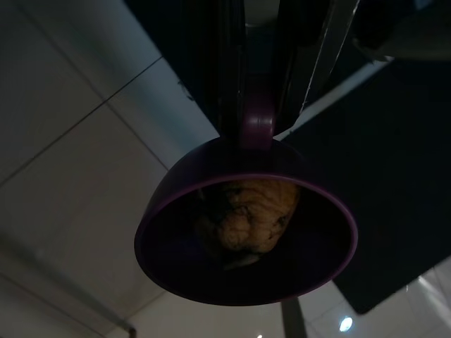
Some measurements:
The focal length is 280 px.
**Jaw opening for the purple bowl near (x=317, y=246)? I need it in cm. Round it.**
Somewhere near 8 centimeters.

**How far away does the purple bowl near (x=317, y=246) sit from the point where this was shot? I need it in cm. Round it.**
That's 14 centimeters.

